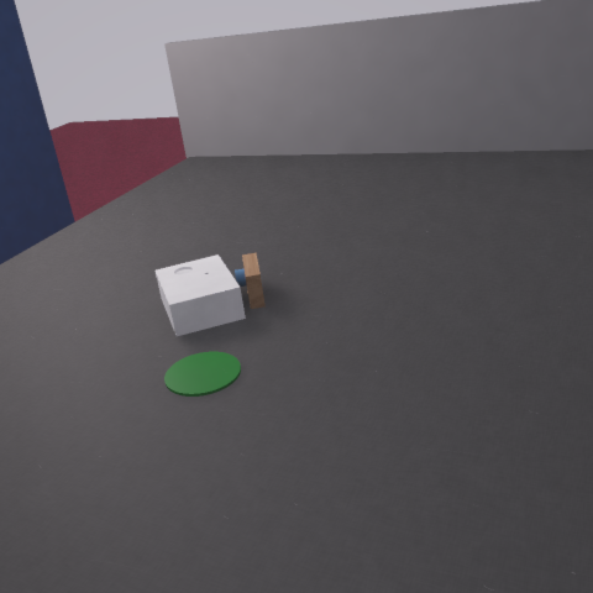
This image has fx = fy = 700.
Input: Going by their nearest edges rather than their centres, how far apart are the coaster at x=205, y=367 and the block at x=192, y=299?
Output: 6.8 cm.
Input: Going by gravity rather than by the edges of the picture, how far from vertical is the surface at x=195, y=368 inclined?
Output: 90°.
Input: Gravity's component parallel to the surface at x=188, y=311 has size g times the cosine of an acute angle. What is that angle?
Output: 0°.
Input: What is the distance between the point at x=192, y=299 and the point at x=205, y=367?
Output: 11.8 cm.
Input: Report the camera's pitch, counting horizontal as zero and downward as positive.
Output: 26°.
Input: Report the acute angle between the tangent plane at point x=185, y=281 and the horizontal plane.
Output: 2°.
